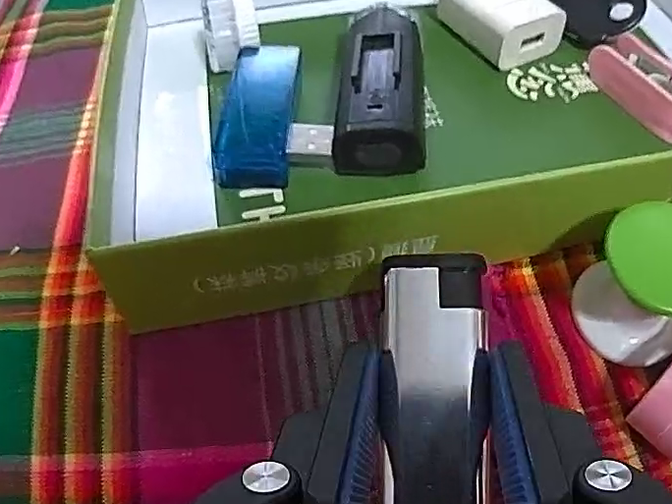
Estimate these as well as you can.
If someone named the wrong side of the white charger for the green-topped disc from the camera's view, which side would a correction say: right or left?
Right.

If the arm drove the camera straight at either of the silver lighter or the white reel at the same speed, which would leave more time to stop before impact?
The white reel.

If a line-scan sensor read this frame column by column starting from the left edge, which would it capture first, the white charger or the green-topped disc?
The white charger.

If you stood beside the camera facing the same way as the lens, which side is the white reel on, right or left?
Left.

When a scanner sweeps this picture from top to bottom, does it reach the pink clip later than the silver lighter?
No.

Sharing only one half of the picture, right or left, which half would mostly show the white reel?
Left.

